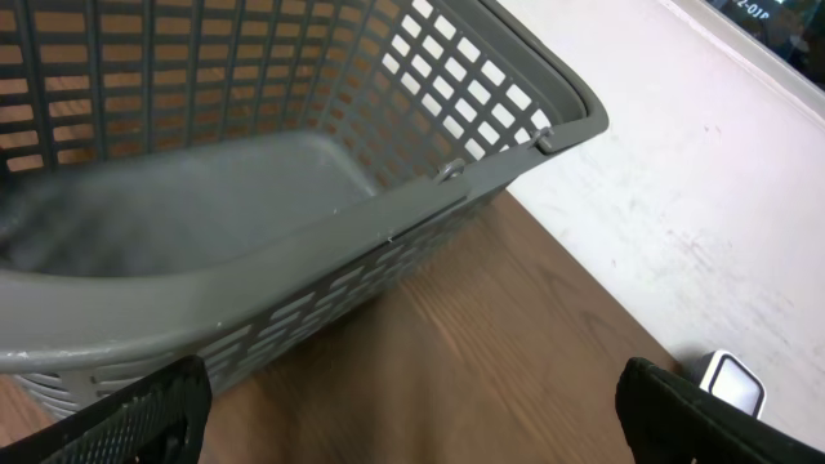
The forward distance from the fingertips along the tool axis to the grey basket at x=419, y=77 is 401 mm.
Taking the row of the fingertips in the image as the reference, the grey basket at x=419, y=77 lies above it.
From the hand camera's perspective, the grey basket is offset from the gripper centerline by 24 mm up.
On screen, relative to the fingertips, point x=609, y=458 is lower.
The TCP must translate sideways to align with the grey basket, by 3 mm right.
